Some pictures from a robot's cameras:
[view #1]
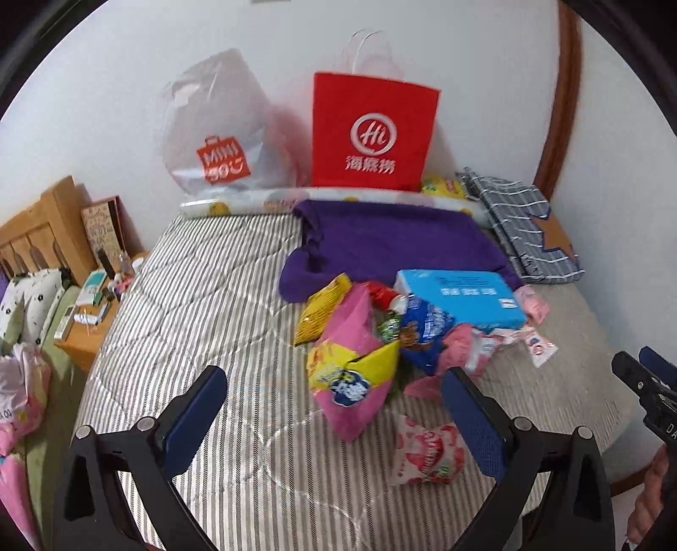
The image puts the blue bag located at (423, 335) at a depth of two hundred twenty millimetres.
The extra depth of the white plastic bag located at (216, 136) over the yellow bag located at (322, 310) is ninety-eight millimetres.
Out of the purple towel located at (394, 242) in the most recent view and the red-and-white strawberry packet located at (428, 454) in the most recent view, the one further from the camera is the purple towel.
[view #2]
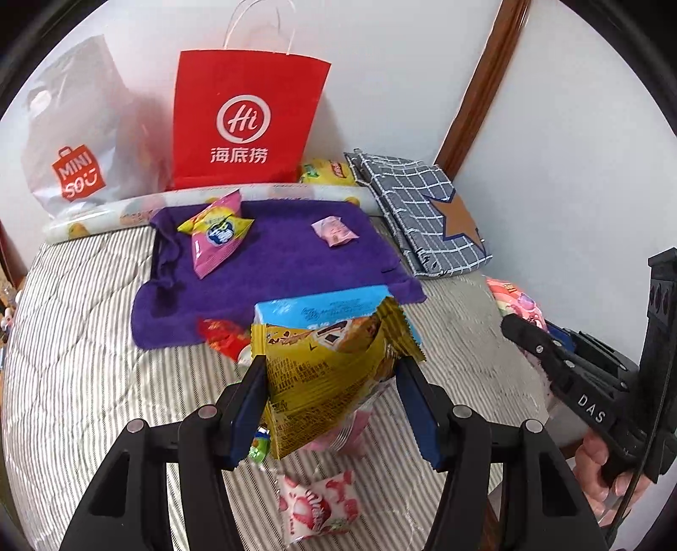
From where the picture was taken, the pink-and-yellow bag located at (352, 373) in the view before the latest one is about one hundred ninety-one millimetres away.
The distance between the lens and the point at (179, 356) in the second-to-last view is two hundred fifty-four millimetres.
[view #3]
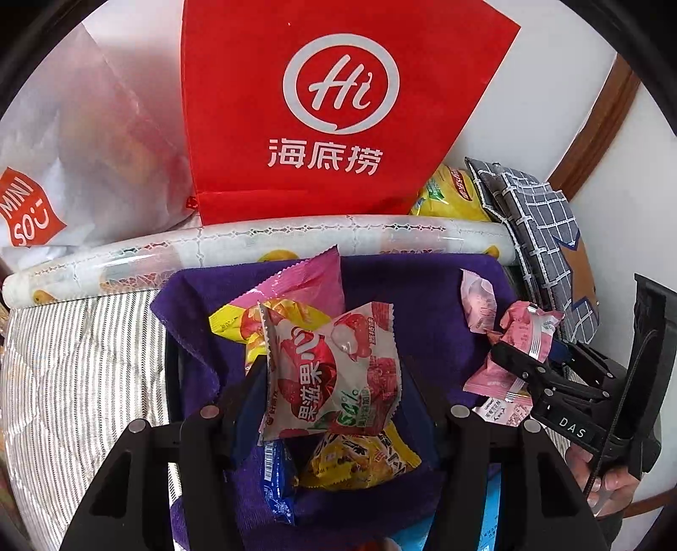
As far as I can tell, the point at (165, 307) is one hundred fifty-two millimetres from the camera.
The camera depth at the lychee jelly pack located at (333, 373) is one hundred two millimetres.
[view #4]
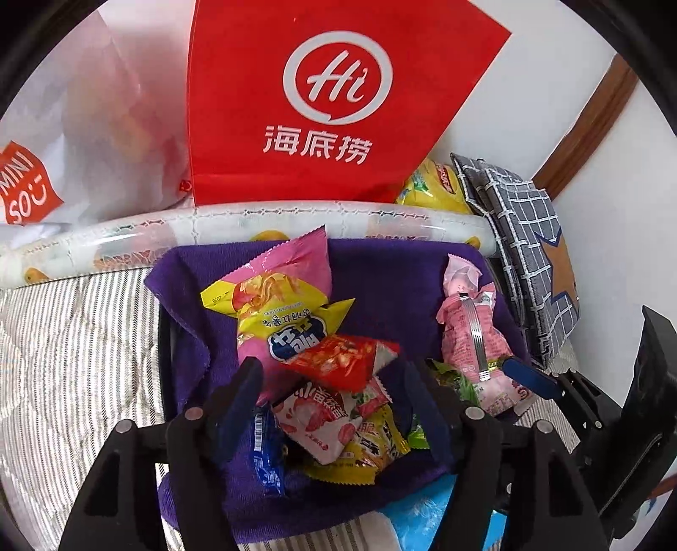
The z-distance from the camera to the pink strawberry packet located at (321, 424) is one hundred thirty-four millimetres.
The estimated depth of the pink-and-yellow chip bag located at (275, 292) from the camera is one hundred fifty-four millimetres.
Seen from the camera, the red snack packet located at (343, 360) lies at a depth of one hundred forty-seven millimetres.
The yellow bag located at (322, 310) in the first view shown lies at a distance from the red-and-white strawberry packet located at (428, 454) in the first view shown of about one hundred seventy millimetres.
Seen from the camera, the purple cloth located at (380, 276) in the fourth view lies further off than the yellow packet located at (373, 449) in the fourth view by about one hundred twenty-one millimetres.
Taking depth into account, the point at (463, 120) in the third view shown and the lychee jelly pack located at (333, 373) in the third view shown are two hundred twenty-three millimetres apart.
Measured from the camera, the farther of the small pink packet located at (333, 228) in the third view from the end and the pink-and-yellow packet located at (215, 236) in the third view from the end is the small pink packet.
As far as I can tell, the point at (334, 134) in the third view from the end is five hundred twelve millimetres from the camera.
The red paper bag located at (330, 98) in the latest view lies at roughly one hundred sixty millimetres from the camera.
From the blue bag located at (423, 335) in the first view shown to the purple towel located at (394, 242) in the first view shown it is two hundred forty-one millimetres.
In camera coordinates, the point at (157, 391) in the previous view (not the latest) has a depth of one hundred fifty-six millimetres.
